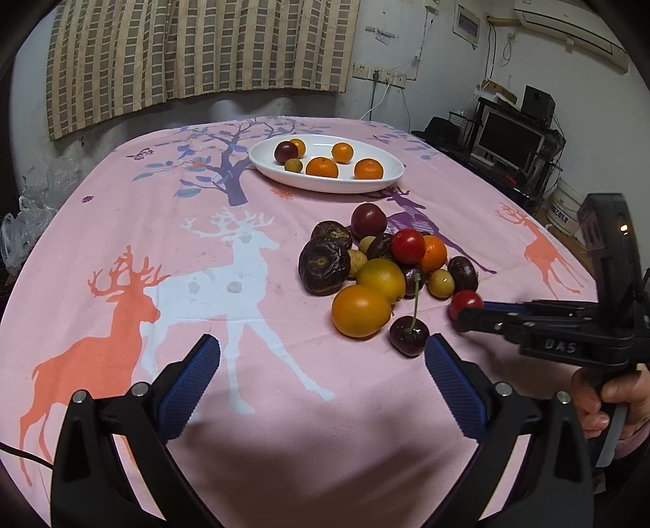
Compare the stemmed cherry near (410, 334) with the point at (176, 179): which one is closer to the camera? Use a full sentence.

The nearer to the camera, of the stemmed cherry near (410, 334) and the point at (176, 179), is the stemmed cherry near (410, 334).

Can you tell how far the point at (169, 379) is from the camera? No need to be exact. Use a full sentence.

The distance between the lens and the point at (169, 379) is 0.07 meters.

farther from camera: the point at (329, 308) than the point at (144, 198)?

no

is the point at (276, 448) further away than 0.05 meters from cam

yes

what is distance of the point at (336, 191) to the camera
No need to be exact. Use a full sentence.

Measured from the camera, the point at (336, 191) is 0.31 meters away.

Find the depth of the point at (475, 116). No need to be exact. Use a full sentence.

Judging by eye, the point at (475, 116) is 1.22 meters from the camera.

